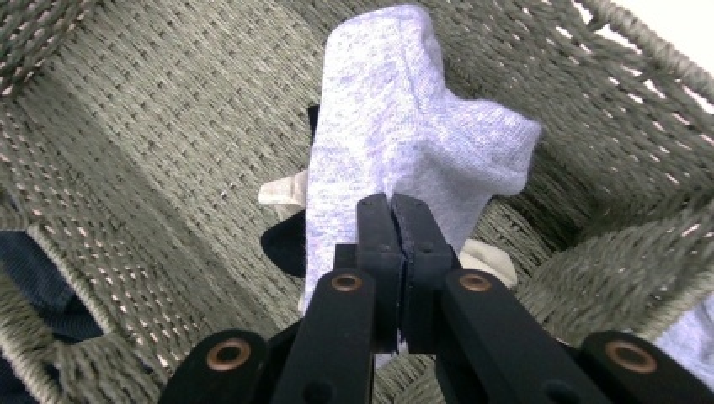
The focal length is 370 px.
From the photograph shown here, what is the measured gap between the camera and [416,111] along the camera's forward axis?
0.424 feet

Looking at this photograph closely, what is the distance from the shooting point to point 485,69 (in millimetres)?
210

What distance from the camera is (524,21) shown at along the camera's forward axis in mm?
154

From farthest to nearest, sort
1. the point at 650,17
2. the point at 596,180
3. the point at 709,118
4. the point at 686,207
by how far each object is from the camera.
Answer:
the point at 650,17
the point at 596,180
the point at 686,207
the point at 709,118

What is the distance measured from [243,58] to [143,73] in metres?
0.08

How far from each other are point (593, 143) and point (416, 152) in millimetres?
114

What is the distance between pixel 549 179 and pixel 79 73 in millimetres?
355

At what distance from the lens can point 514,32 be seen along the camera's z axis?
0.542ft

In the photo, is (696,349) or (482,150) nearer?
(482,150)

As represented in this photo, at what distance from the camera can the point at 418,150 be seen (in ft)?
0.42

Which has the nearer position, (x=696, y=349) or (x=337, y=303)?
(x=337, y=303)

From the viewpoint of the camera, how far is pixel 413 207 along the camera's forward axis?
105 millimetres

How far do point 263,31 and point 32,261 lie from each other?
279 mm

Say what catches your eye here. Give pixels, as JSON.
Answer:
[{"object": "grey sock", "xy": [396, 133]}]

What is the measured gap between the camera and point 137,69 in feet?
0.92

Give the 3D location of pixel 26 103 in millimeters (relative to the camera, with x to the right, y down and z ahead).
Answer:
(-266, -79, 293)

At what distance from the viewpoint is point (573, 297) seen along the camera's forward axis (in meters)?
0.17

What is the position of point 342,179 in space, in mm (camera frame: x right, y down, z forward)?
(-5, -9, 144)
